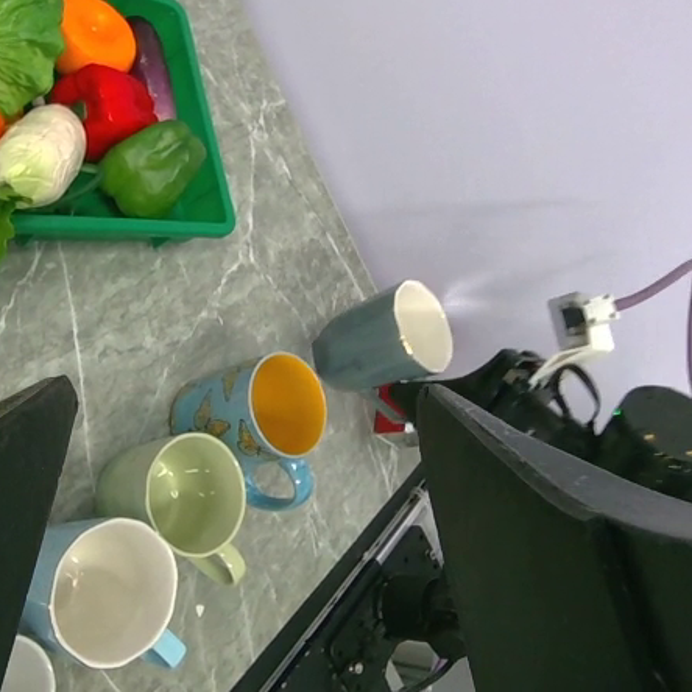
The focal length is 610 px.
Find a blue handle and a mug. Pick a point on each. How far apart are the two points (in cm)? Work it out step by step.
Blue handle: at (167, 653), depth ≈ 38.0 cm
Mug: at (289, 412), depth ≈ 52.1 cm
Difference in the image plane ≈ 15.5 cm
Depth difference = 52.1 - 38.0 = 14.1 cm
Total distance = √(difference in the image plane² + depth difference²) = √(15.5² + 14.1²) = 21.0 cm
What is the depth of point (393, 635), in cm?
62.7
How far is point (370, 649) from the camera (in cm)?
61.7
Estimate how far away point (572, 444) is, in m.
0.41
